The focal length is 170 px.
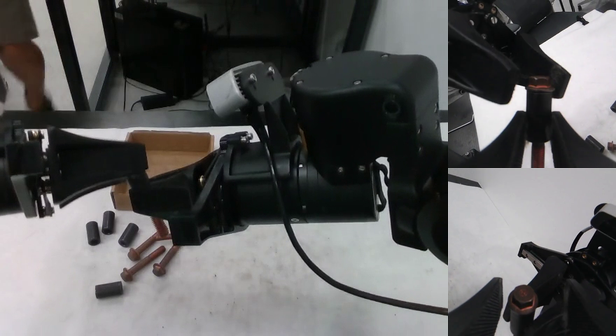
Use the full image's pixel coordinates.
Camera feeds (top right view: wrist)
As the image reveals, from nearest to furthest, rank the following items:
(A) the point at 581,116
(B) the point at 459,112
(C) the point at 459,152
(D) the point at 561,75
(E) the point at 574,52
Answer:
(D) the point at 561,75 → (A) the point at 581,116 → (C) the point at 459,152 → (E) the point at 574,52 → (B) the point at 459,112

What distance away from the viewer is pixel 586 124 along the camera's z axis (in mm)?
372

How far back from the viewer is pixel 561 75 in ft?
0.40

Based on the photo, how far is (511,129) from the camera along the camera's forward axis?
0.300ft

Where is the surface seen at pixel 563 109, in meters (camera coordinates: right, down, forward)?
(0.079, 0.064, 0.422)

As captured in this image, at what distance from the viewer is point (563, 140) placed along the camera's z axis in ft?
0.27

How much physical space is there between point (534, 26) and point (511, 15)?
9.56 inches

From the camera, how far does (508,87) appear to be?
0.09 metres

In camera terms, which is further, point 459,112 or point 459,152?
point 459,112

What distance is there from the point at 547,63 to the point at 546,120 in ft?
0.15

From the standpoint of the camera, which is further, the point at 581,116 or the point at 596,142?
the point at 581,116

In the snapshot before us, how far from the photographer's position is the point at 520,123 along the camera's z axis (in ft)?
0.32

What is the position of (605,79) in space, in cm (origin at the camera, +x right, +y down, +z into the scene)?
(18.6, -1.0, 42.7)

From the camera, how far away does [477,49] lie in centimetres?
9.9

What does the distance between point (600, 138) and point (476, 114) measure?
0.38 meters

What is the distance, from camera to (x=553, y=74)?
0.420 ft

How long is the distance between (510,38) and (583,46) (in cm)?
43.1
